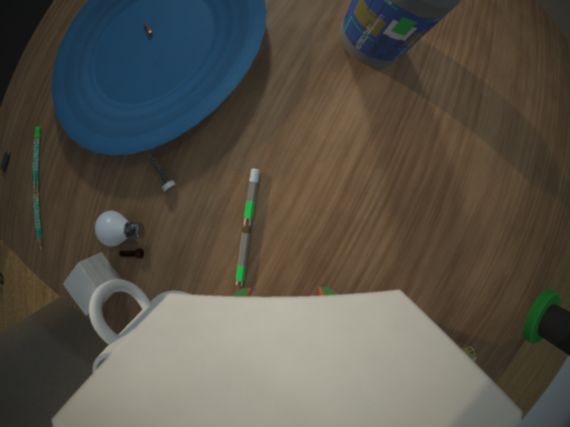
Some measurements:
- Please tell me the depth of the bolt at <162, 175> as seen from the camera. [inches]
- Maybe 7.6in.
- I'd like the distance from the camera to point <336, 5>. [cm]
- Approximately 18.6cm.
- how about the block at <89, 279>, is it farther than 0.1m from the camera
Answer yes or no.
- yes
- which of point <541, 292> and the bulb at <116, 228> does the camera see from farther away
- Point <541, 292> is deeper.
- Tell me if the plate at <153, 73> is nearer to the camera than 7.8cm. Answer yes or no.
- no
